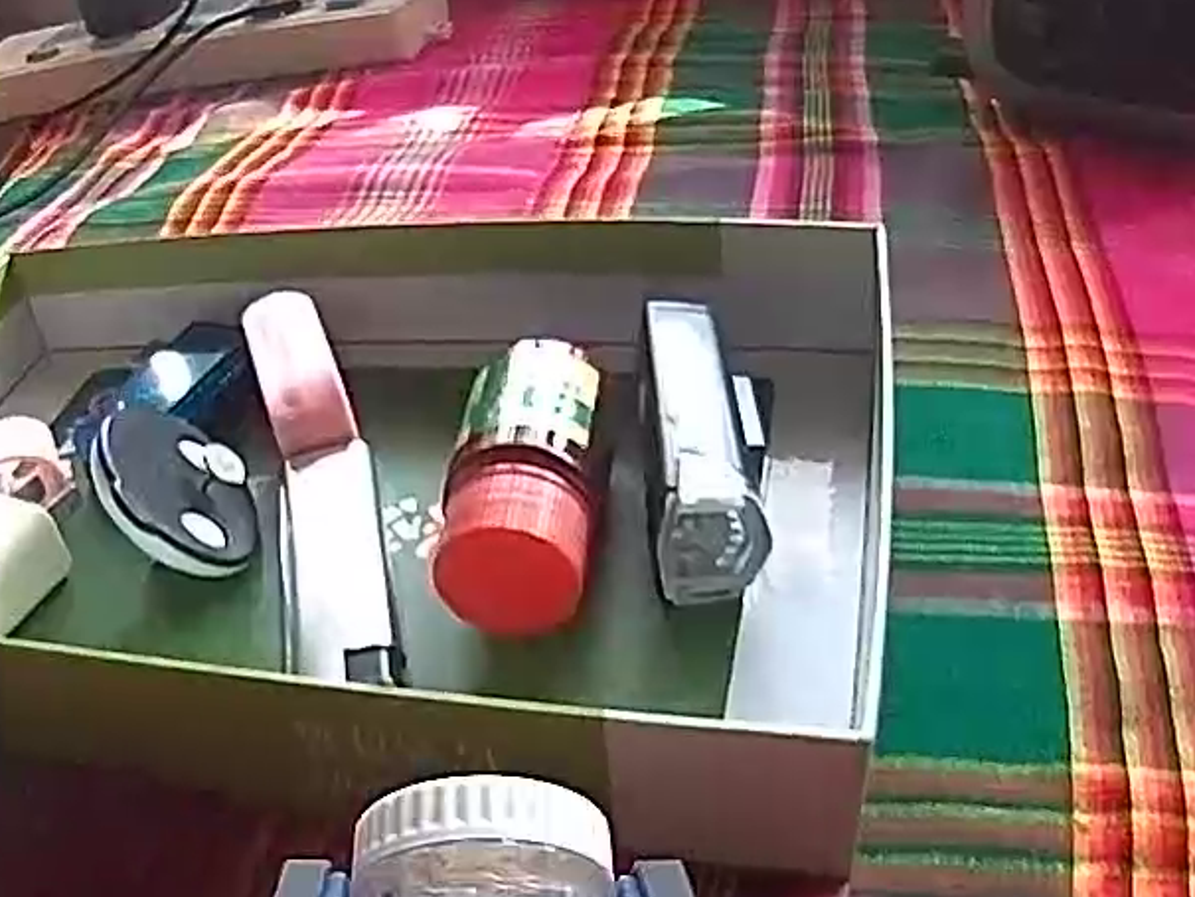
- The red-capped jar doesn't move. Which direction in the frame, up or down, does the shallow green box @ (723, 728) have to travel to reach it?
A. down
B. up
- B
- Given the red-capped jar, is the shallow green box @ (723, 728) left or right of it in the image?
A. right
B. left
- A
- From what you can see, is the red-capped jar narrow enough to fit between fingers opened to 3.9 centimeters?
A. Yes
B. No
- A
